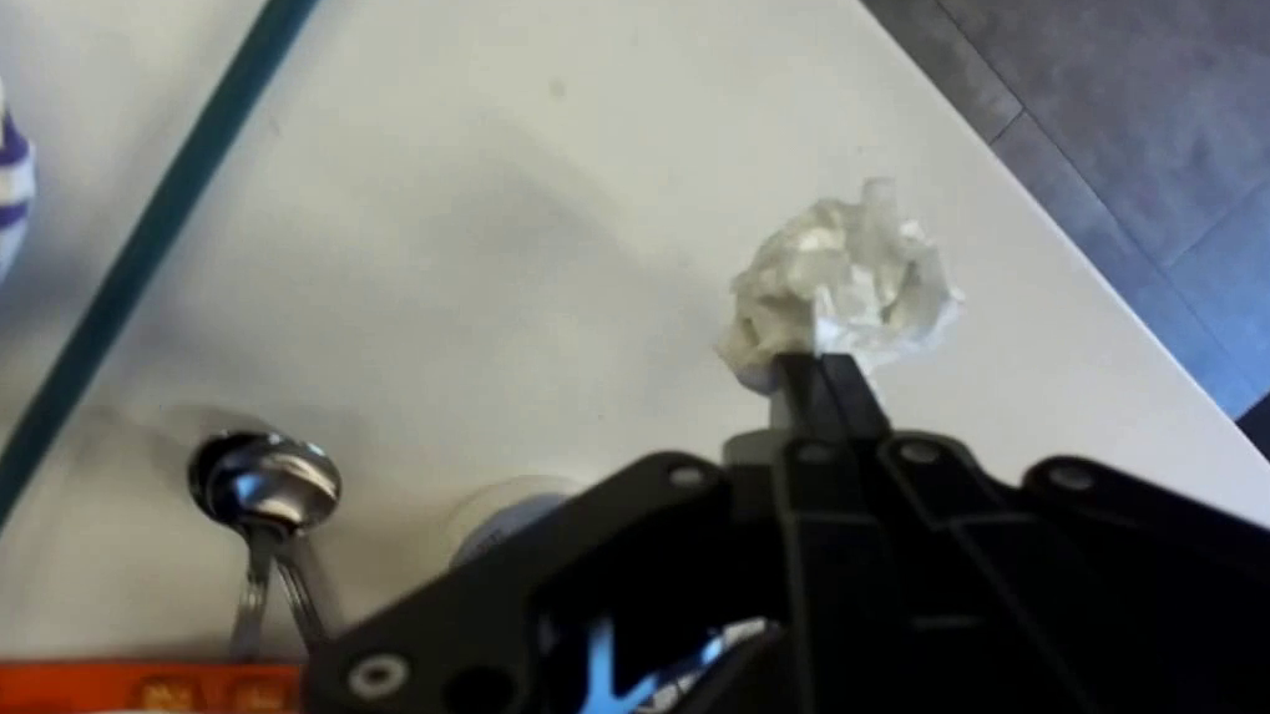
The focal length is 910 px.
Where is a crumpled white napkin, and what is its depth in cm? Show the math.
Location: (851, 273)
Edge pixels: (719, 351), (931, 243)
Size in pixels = √((931 - 719)² + (351 - 243)²) = 238 px
Physical size ≈ 4.5 cm
Distance from the camera = focal length × physical size / size in pixels = 910 × 4.5 / 238 = 17.2 cm
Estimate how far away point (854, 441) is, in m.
0.13
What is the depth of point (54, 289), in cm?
23.2
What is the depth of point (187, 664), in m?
0.31
